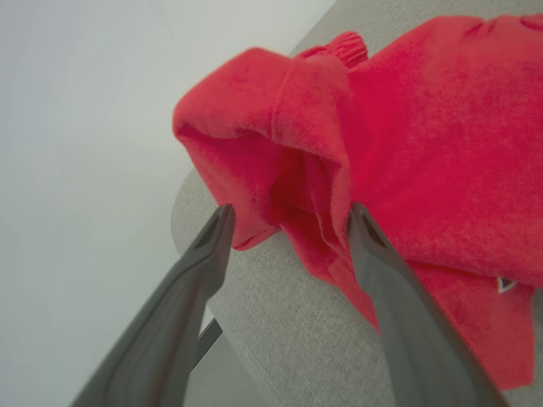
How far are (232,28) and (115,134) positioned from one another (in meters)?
0.208

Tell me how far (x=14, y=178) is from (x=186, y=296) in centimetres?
37.6

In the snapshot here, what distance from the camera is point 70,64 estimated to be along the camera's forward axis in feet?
0.986

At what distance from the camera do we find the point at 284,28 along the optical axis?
1.335 feet

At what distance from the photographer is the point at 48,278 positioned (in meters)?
0.397

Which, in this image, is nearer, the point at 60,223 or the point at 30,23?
the point at 30,23

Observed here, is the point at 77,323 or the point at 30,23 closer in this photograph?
the point at 30,23

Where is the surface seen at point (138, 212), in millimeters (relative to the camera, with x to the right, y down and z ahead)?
(-202, 14, 428)

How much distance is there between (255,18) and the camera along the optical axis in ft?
1.251

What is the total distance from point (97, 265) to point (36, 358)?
0.621ft

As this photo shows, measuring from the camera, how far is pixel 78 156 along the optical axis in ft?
1.140

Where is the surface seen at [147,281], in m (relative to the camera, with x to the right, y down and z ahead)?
(-0.218, 0.138, 0.497)

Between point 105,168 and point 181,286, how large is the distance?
363 mm

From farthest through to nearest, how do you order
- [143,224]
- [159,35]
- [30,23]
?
[143,224] > [159,35] > [30,23]

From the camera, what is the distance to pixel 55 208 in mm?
360

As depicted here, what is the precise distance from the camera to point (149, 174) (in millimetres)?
408

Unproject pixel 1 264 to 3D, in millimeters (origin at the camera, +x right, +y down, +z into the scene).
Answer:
(-348, 80, 354)

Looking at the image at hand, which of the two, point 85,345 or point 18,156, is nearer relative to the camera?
point 18,156

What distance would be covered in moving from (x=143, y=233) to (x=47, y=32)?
11.13 inches

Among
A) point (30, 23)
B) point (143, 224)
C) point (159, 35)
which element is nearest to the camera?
point (30, 23)

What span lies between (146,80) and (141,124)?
2.22 inches

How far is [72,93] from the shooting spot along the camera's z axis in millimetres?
314

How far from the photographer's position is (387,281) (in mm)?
76
